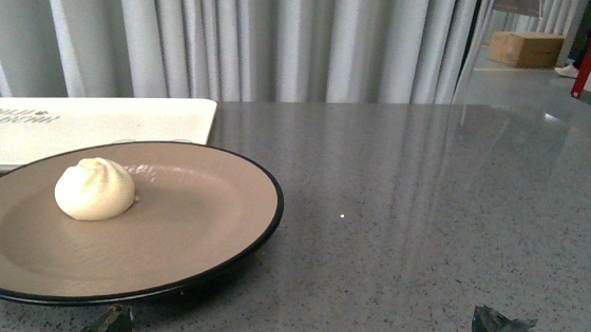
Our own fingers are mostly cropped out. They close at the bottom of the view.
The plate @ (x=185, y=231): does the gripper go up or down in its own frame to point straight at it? Down.
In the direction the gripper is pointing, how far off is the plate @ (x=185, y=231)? 19 centimeters.
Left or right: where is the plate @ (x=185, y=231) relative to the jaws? Left.
